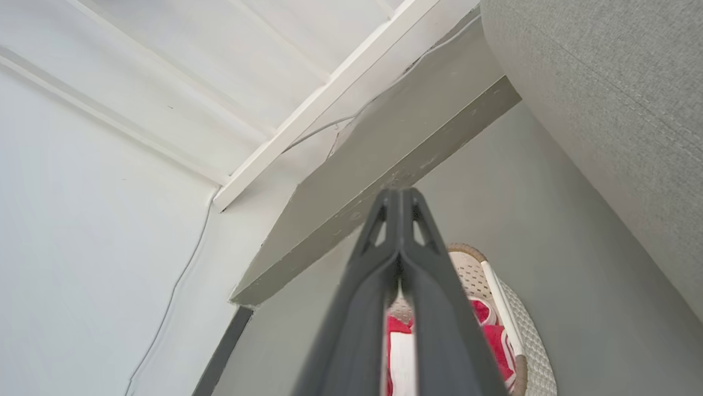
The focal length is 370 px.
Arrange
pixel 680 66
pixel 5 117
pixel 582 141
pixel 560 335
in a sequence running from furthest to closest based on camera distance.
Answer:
pixel 5 117
pixel 560 335
pixel 582 141
pixel 680 66

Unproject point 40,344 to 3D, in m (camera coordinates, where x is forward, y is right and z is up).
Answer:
(0.830, -0.652, -0.308)

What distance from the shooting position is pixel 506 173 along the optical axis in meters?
0.628

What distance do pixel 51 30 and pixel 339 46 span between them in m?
0.636

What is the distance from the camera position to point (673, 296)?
0.370 m

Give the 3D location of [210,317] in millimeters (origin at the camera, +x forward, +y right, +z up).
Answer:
(1026, -367, -313)

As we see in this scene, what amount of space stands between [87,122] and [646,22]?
989 millimetres

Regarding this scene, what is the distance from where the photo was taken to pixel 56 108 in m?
0.800

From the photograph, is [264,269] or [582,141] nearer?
[582,141]

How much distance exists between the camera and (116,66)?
0.847 meters

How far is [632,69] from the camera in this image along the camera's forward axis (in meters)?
0.197

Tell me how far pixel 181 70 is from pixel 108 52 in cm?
20.4

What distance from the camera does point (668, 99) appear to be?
0.575 feet

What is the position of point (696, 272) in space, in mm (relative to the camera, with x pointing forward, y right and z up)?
(186, 193, -43)

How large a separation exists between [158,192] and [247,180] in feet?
0.679

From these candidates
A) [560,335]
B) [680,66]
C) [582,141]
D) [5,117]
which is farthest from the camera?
[5,117]

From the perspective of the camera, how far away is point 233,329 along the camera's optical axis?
1062mm

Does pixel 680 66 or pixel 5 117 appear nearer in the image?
pixel 680 66

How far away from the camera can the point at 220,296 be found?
1.035m

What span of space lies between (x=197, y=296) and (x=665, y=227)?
101.7 cm

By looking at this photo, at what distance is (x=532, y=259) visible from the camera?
520mm

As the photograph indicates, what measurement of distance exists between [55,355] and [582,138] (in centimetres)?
107.2

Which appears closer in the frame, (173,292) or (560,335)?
(560,335)
